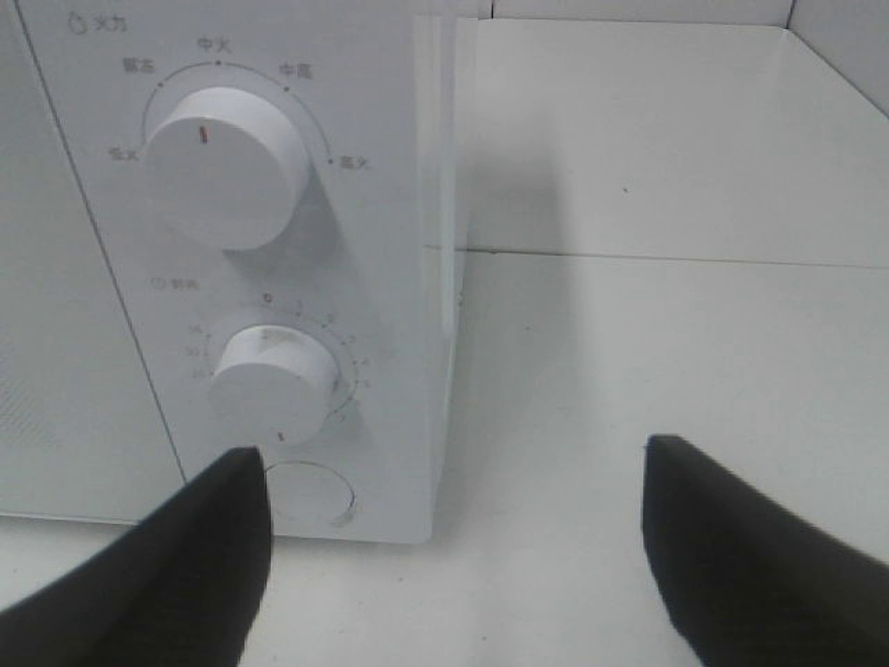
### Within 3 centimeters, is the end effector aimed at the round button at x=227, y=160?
no

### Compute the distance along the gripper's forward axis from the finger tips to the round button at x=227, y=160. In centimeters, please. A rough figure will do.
7 centimeters

